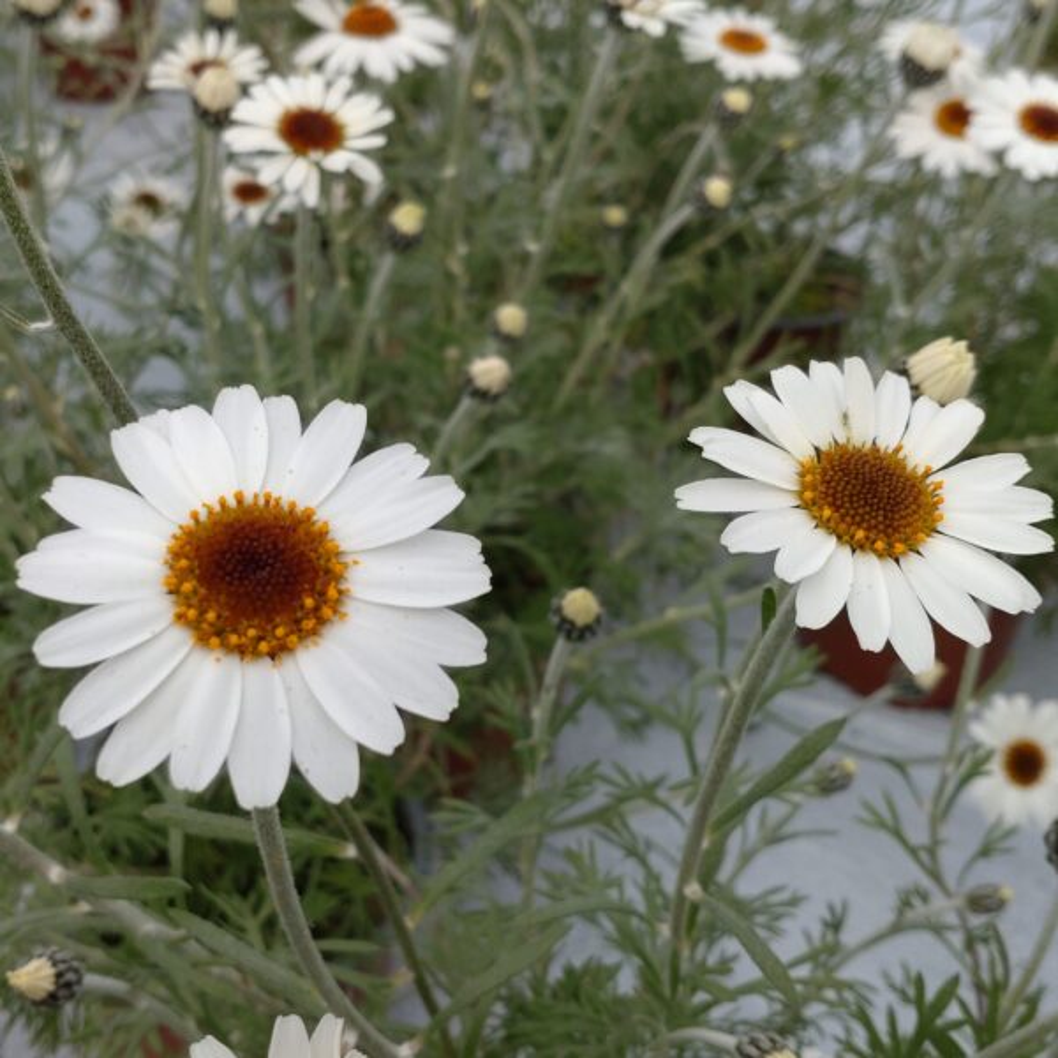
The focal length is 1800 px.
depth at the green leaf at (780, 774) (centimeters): 23.1
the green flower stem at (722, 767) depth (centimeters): 22.3
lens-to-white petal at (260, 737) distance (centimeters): 18.8
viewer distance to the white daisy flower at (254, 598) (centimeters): 19.6
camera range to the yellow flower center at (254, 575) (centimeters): 19.9
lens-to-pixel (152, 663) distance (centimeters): 19.2
